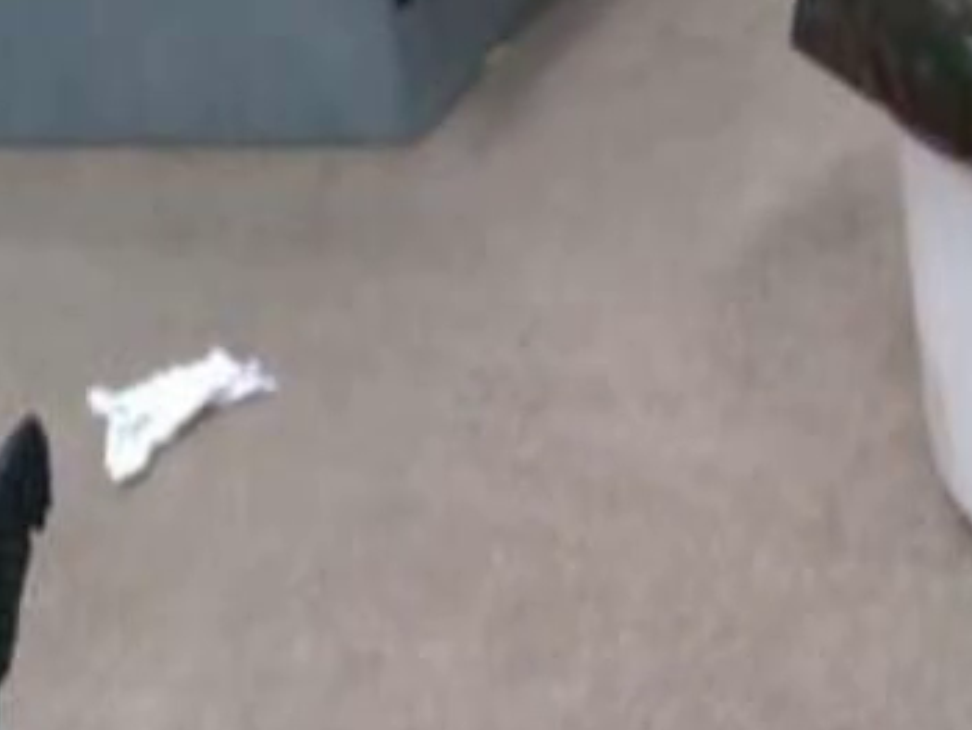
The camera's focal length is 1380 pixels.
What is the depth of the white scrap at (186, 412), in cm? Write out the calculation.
Real span ≈ 10.9 cm
Endpoints: (106, 439), (275, 384)
Span in the image = √((275 − 106)² + (439 − 384)²) = 178 px
Distance = focal length × real span / span in the image = 1380 × 10.9 / 178 = 84.5 cm
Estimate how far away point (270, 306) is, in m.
0.95
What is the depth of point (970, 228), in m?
0.55
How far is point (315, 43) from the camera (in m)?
1.08
